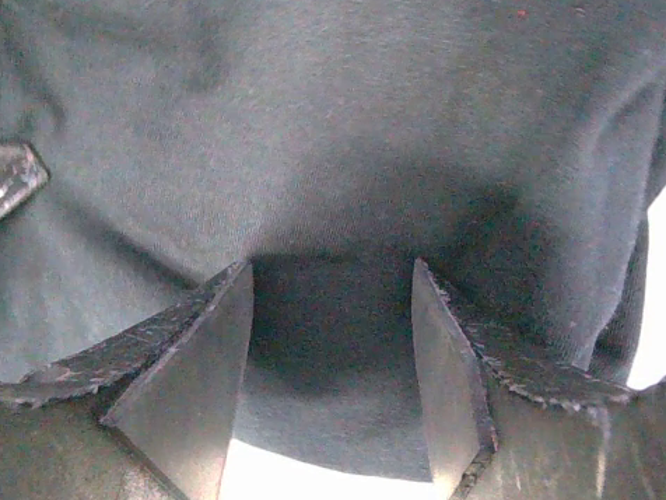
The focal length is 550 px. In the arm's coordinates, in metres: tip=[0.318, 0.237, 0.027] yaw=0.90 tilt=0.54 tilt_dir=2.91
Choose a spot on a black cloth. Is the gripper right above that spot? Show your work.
Black cloth: pixel (330, 79)
Going straight down, the gripper lands at: (330, 276)
Error right in the picture ≈ 0.003 m
Error up in the picture ≈ 0.054 m
Picture right, in the arm's axes = (cos(yaw), sin(yaw)) = (cos(0.90), sin(0.90)) = (0.622, 0.783)
Picture up, in the arm's axes = (-sin(yaw), cos(yaw)) = (-0.783, 0.622)
Move = error right · picture right + error up · picture up = 0.003 · (0.622, 0.783) + 0.054 · (-0.783, 0.622) = (-0.040, 0.036) m
Target = tip + move = (0.318, 0.237) + (-0.040, 0.036) = (0.278, 0.273) m
Length of the move = √((-0.040)² + 0.036²) = 0.054 m
Lined up (within 0.02 m)? 0.054 ≥ 0.02, so no
